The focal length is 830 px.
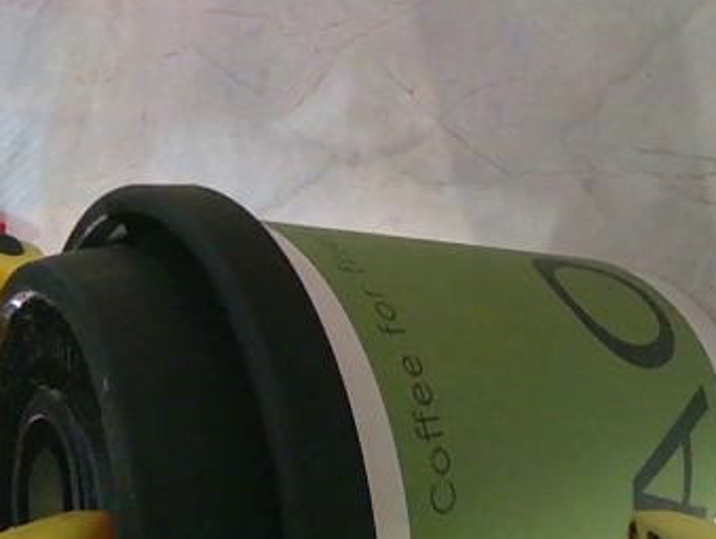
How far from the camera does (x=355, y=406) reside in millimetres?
91

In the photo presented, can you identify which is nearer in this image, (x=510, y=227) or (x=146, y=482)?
(x=146, y=482)

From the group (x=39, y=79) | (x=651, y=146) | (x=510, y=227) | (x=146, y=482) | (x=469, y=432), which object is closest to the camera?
(x=146, y=482)

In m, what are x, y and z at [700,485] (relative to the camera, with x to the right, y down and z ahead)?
(0.056, 0.035, 0.136)

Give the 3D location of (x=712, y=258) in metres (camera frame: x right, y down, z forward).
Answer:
(0.069, -0.002, 0.161)

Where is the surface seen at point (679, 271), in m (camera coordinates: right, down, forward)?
(0.065, 0.000, 0.167)

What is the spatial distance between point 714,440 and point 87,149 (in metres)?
0.373

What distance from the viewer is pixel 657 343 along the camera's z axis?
0.138 meters

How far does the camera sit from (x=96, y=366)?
0.286ft

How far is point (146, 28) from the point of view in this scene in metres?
0.373

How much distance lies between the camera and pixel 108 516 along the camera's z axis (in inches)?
3.50

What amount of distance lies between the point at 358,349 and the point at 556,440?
3.3 cm

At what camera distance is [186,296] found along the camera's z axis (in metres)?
0.094

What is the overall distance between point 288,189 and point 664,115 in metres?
0.143

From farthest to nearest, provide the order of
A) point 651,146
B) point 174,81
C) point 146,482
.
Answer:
point 174,81
point 651,146
point 146,482

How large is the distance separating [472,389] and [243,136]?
0.218 metres

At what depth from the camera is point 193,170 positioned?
34.0cm

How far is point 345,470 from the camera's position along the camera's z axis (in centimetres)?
8.7

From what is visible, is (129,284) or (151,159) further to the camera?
(151,159)

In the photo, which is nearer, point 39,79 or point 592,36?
point 592,36

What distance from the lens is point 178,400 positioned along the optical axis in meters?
0.085

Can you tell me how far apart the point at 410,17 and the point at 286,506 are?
0.575ft

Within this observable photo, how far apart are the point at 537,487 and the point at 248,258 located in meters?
0.047
